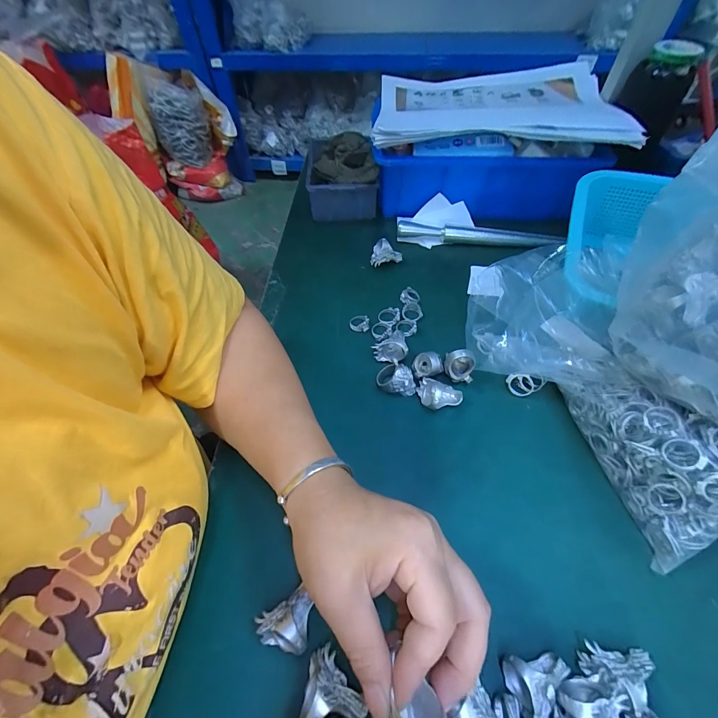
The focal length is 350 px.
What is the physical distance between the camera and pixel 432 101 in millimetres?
511

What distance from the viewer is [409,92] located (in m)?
0.514

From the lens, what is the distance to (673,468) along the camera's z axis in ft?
0.774

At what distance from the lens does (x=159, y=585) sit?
0.612 ft

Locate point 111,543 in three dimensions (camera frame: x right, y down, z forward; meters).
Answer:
(-0.114, 0.085, 0.160)

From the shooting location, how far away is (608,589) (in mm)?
239

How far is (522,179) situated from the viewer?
0.435m

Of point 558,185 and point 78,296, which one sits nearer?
point 78,296

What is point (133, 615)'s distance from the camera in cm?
17.4

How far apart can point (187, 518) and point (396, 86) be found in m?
0.612

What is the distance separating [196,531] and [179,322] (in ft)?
0.416

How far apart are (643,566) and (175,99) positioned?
2.757 metres

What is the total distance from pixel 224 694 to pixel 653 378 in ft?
1.134

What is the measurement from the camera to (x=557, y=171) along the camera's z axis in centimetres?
43.1

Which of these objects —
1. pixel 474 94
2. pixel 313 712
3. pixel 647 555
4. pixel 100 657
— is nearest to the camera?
pixel 100 657

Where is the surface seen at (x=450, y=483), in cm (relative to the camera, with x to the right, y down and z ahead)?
(7.3, 10.0, 27.8)

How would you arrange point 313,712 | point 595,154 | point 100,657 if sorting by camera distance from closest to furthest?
point 100,657
point 313,712
point 595,154

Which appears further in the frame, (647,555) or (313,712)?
(647,555)

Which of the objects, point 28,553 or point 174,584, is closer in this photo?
point 28,553

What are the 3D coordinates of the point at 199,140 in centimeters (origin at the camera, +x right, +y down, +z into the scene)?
(-97.6, -133.6, 213.0)

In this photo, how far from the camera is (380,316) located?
1.249ft

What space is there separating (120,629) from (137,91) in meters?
2.602

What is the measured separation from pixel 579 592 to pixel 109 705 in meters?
0.277
